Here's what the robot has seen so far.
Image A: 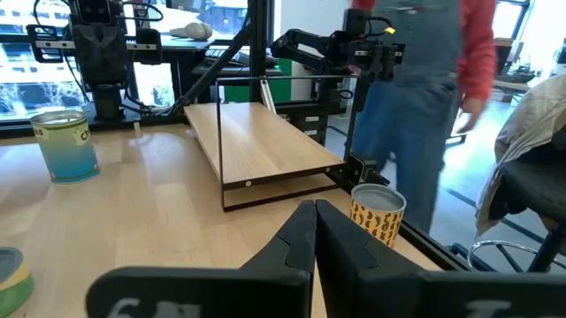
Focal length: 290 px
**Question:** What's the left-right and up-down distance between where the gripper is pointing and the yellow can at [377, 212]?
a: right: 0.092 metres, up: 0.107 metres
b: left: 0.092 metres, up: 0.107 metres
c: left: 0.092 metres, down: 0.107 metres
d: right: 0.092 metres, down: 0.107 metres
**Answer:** d

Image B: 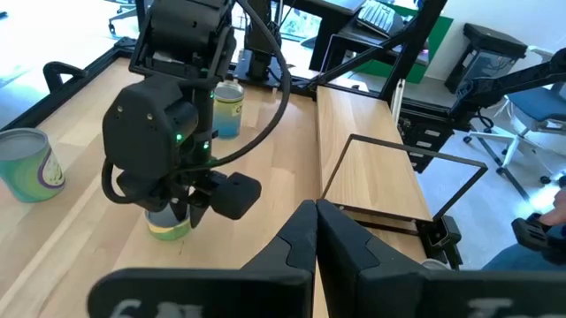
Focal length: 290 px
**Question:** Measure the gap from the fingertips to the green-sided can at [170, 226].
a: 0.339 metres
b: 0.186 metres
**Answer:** a

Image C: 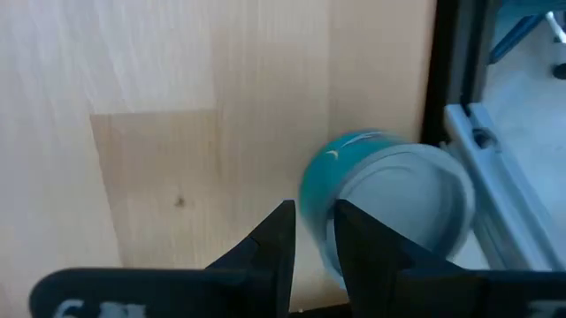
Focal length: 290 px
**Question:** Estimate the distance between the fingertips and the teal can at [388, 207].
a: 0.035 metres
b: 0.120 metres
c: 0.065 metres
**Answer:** a

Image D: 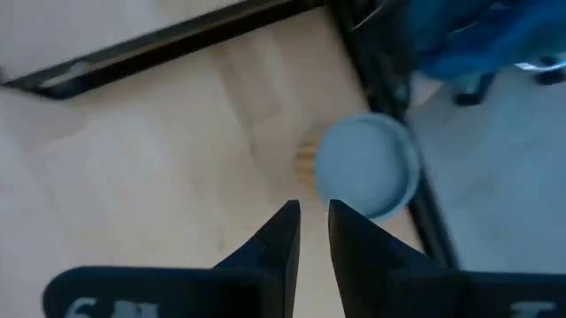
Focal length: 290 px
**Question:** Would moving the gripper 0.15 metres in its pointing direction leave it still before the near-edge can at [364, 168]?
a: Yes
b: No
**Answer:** b

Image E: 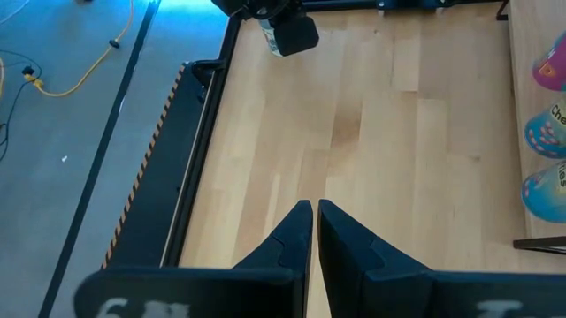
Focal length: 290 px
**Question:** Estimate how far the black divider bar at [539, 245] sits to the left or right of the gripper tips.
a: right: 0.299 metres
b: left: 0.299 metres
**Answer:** a

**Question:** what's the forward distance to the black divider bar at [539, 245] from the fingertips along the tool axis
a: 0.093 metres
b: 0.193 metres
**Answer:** b

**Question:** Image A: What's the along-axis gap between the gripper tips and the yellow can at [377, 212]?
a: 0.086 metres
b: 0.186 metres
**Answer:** b

